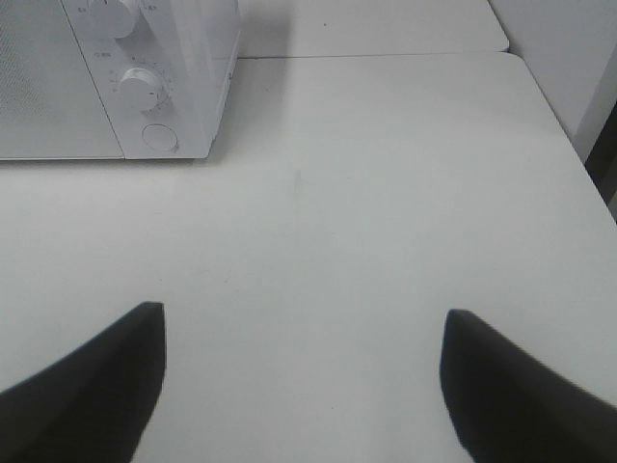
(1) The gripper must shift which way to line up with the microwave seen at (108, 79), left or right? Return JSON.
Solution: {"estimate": "left"}
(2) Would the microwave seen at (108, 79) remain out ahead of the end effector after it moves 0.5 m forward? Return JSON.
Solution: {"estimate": false}
